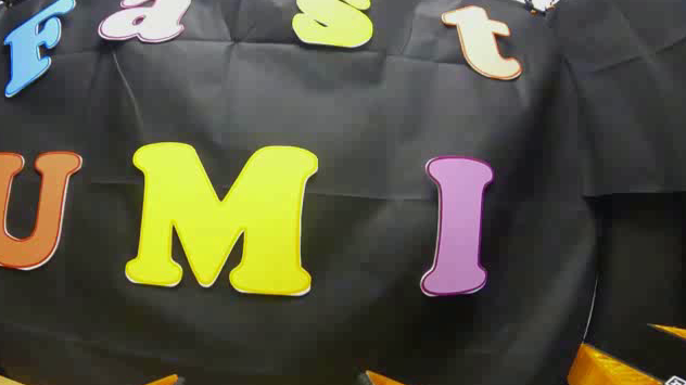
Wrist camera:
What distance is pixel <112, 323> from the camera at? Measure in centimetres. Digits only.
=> 38.9
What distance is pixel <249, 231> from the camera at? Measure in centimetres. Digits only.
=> 45.1
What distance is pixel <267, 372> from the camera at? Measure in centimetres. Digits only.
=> 43.3
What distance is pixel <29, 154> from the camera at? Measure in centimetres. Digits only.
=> 39.0
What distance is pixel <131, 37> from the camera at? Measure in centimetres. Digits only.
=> 45.4
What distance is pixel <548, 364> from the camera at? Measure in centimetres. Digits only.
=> 53.5
